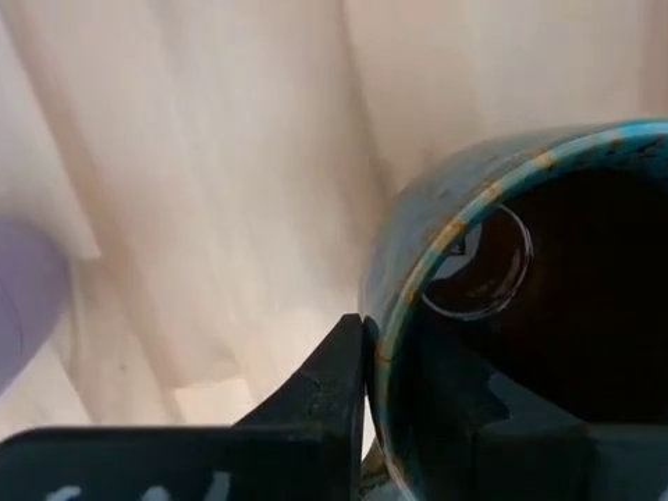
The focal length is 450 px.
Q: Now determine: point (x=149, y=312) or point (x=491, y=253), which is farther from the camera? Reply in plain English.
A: Of point (x=149, y=312) and point (x=491, y=253), the one sitting further away is point (x=149, y=312).
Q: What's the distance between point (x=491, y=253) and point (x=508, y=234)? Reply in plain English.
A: From point (x=491, y=253) to point (x=508, y=234) it is 1.1 cm.
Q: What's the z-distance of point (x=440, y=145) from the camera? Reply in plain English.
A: The image puts point (x=440, y=145) at a depth of 19.5 cm.
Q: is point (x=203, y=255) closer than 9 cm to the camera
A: no
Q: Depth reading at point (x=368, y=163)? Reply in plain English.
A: Point (x=368, y=163) sits 19.9 cm from the camera.
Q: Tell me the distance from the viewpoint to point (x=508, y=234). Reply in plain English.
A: The z-distance from the camera to point (x=508, y=234) is 18.8 cm.
